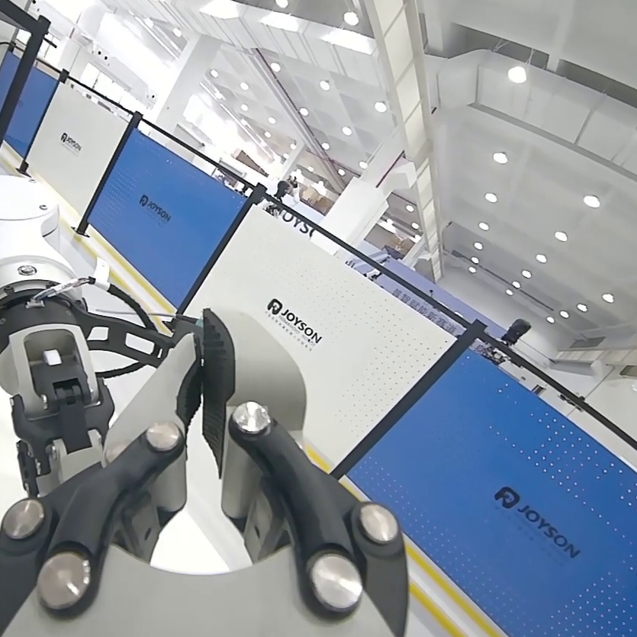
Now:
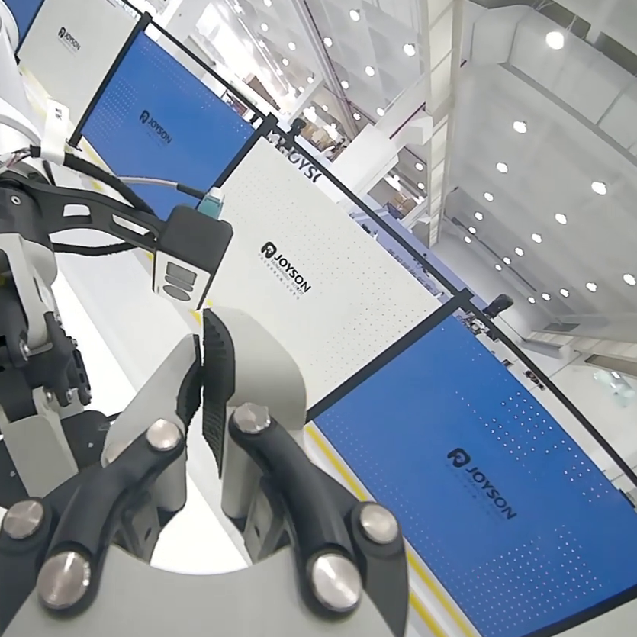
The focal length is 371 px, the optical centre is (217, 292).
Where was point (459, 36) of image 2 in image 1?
[425, 87]
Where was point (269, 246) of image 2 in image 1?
[275, 302]
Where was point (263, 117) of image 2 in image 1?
[252, 187]
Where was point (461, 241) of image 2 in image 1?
[466, 272]
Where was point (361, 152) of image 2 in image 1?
[351, 204]
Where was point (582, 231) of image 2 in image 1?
[585, 245]
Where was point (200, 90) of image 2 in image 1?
[192, 171]
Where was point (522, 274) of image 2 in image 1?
[535, 295]
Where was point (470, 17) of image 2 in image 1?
[432, 69]
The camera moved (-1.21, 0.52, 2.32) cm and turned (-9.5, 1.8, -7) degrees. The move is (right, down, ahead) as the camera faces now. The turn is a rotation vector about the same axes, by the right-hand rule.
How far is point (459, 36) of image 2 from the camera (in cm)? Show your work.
In image 1: (425, 87)
Lens distortion: too large to triangulate
Depth by eye ≈ 265.4 cm
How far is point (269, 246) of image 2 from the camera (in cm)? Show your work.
In image 1: (275, 302)
Lens distortion: small
With the camera's turn undone = (275, 302) rotated by (9.5, -1.8, 7) degrees = (266, 247)
Shift in x = 266 − 269 = -3 px, too small to triangulate
Depth by eye ≈ 145.5 cm
